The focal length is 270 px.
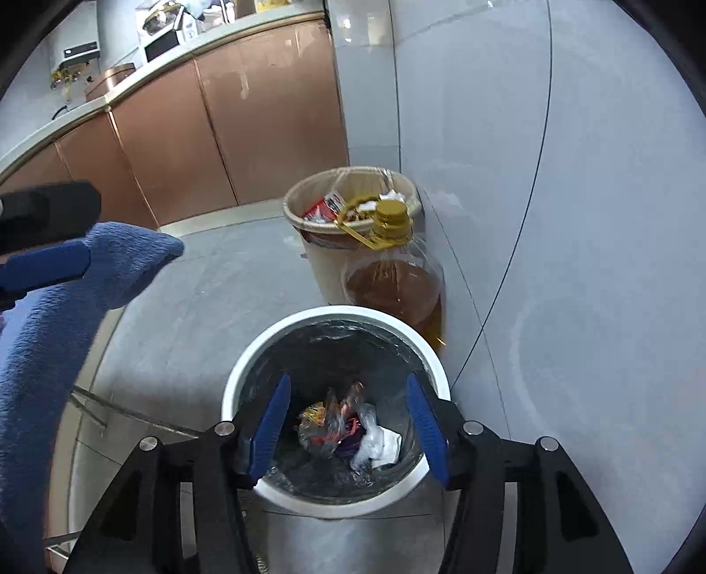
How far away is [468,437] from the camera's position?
71 mm

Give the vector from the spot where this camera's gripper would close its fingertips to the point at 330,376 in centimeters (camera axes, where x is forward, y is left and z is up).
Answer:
(27.6, 2.9, -7.1)

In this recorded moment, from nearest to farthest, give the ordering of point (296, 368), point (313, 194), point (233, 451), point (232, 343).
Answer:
point (233, 451) → point (296, 368) → point (313, 194) → point (232, 343)

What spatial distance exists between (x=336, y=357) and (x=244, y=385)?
141 mm

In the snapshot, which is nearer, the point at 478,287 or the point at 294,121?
the point at 478,287

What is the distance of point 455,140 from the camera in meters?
0.254

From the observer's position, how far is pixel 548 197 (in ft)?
0.396

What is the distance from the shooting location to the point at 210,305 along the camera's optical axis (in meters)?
0.749

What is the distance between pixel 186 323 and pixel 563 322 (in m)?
0.854

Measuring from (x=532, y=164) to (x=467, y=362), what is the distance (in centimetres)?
24.4

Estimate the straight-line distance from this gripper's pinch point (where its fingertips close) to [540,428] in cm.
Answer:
14.2

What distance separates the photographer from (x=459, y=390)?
0.342 metres

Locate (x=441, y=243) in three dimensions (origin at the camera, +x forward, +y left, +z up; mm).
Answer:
(392, -142, 95)

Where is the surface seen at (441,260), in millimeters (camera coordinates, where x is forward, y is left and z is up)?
(402, -145, 71)

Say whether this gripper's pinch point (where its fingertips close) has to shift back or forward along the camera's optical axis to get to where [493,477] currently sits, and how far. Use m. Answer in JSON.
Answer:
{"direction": "back", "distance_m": 0.076}

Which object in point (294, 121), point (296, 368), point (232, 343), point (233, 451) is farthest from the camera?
point (294, 121)

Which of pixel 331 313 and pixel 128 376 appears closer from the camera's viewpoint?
pixel 331 313

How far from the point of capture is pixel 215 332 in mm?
682

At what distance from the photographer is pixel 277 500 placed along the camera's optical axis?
0.658 ft

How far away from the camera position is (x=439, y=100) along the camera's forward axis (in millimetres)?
266

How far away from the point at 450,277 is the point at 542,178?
249 millimetres

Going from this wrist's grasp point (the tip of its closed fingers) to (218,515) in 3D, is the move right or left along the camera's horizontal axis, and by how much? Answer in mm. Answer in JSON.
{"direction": "left", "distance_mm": 30}

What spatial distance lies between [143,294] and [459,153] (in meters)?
1.099

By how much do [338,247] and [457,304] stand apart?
9.25 inches

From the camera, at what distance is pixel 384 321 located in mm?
321

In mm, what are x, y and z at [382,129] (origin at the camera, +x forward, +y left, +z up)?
(604, -90, 467)

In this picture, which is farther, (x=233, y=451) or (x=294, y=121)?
(x=294, y=121)
